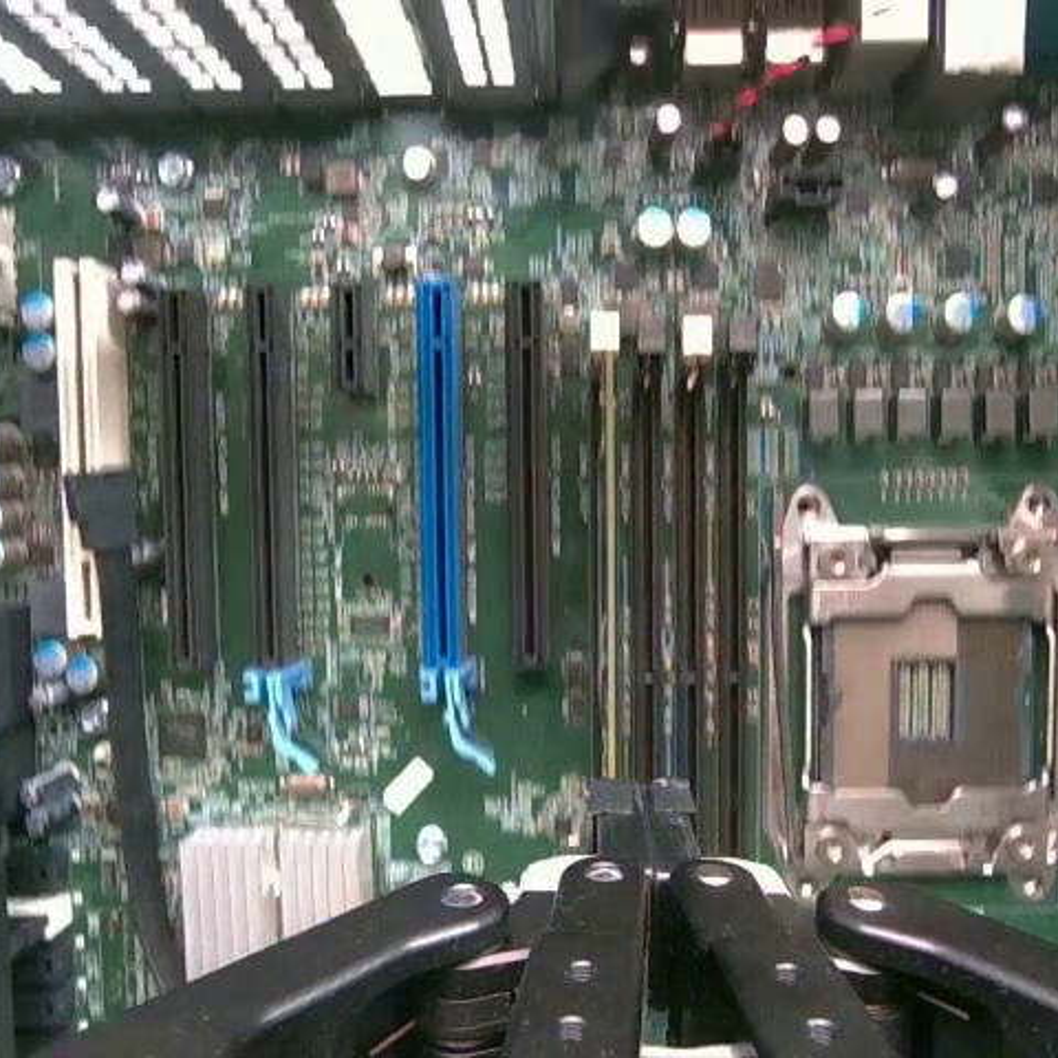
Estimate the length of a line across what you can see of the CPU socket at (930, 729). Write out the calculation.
Physical span ≈ 8.4 cm
Edge pixels: (927, 530), (933, 874)
Apparent span = sqrt((933 - 927)^2 + (874 - 530)^2) = 344 px
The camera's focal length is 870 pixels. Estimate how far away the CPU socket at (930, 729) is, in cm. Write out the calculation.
Distance from the camera = focal length * physical span / apparent span = 870 * 8.4 / 344 = 21.2 cm
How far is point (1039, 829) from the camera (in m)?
0.209
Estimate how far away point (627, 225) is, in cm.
20.8
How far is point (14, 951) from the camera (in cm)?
20.1
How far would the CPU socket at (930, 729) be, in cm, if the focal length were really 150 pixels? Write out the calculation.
Distance from the camera = focal length * physical span / apparent span = 150 * 8.4 / 344 = 3.7 cm
